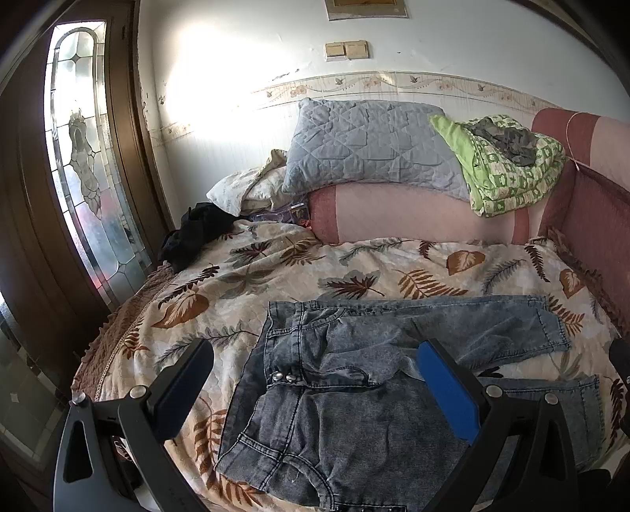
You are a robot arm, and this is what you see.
Would you say the spot at pixel (390, 250) is behind the spot at pixel (279, 322), depth-wise, from the camera's view?
Yes.

Depth estimate for the spot at pixel (414, 203), please. (in centimeters)
68.8 cm.

How far apart, point to point, are the spot at pixel (279, 322) and the spot at pixel (132, 343), in centimeters?
36.6 cm.

what is distance between the spot at pixel (390, 250) and the spot at pixel (253, 293)
(in centimeters)
40.6 cm.

What is the depth separation between the spot at pixel (132, 343) and the spot at pixel (382, 221), the farther of the two, in centimeters?
29.8 cm.

Along the viewing direction, how far away is the spot at pixel (253, 293), in centimeters?
55.8 cm.

Camera-to-spot at pixel (361, 247) range, in centimeters?
71.3 cm.

